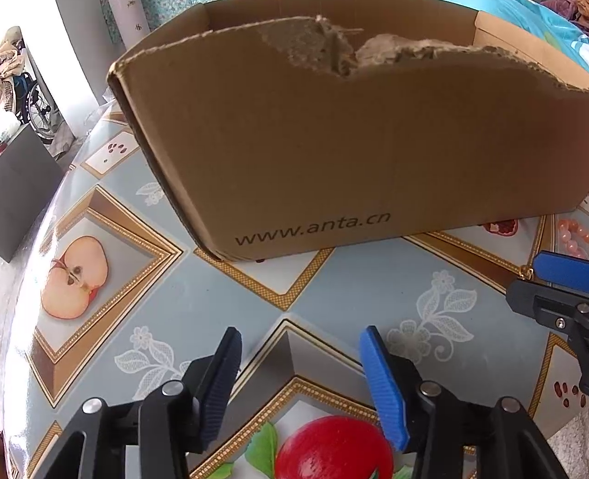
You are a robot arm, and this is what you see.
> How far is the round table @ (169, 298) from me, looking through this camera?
I'd estimate 14.9 cm.
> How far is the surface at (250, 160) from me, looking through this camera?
I'd estimate 10.0 cm.
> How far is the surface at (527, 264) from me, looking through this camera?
I'd estimate 14.1 cm.
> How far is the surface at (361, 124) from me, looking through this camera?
I'd estimate 9.2 cm.
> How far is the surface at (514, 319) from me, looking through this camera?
I'd estimate 12.2 cm.
